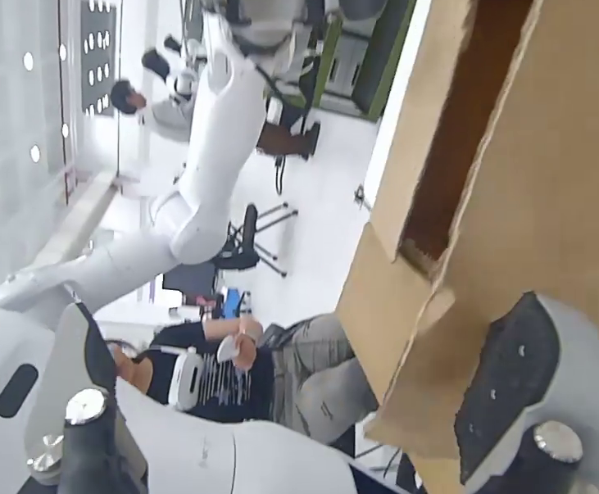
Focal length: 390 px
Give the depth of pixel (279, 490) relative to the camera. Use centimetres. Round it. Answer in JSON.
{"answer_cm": 46}
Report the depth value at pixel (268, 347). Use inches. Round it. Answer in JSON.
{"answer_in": 50}
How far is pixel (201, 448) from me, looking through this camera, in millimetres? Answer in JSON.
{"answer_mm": 465}
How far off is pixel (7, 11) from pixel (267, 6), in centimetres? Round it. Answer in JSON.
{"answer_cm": 653}
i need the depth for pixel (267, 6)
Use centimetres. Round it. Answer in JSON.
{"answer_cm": 33}
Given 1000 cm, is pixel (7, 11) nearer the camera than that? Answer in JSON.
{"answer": true}
